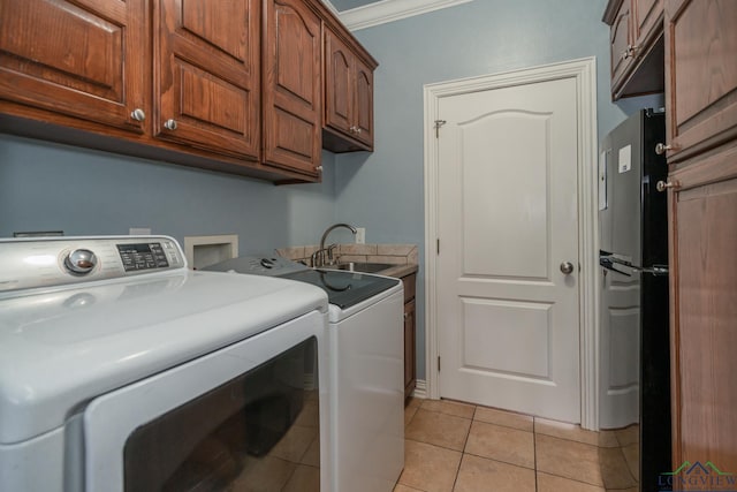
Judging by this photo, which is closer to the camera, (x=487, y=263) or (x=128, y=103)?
(x=128, y=103)

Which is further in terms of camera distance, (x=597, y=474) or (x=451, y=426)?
(x=451, y=426)

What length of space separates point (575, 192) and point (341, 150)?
1.53m

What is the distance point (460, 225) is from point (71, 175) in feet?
6.41

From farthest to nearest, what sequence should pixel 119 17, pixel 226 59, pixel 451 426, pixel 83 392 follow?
pixel 451 426 → pixel 226 59 → pixel 119 17 → pixel 83 392

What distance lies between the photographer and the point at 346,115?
6.96 ft

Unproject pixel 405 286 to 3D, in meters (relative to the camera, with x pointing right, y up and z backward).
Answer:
(0.24, -0.26, -2.25)

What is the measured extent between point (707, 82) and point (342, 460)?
141 cm

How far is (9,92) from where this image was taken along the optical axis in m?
0.77

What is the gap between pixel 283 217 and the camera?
214 cm

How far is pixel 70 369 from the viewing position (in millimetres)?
413

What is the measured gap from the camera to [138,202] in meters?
1.33

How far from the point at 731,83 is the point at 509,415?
2010 millimetres

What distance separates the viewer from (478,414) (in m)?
2.21

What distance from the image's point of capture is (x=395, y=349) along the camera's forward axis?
1534 millimetres

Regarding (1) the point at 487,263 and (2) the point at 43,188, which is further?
(1) the point at 487,263

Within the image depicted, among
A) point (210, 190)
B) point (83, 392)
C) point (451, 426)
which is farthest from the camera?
point (451, 426)

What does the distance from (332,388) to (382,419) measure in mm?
491

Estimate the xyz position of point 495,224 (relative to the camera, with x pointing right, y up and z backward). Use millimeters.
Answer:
(803, 138, -2229)

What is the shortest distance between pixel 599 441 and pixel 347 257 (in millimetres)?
1763

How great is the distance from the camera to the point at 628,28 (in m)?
1.65

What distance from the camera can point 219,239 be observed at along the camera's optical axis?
1.68 m

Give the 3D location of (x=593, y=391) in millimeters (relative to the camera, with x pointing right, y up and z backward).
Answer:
(1299, -837, -2037)
